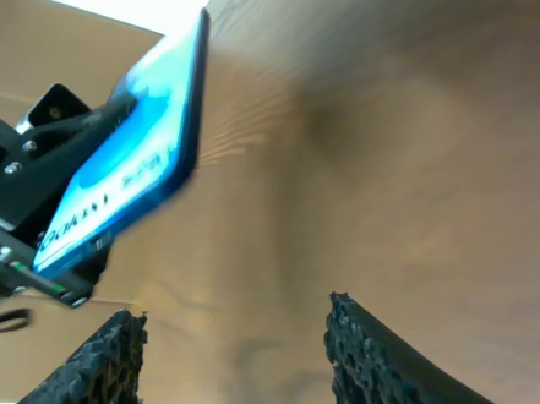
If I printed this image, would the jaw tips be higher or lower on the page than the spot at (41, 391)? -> higher
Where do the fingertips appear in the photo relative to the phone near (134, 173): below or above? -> below
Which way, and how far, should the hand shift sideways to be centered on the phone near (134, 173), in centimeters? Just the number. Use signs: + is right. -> -2.7
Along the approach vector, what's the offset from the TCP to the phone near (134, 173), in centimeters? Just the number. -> 4.5
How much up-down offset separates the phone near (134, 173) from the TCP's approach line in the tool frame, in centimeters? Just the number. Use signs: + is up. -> +2.5
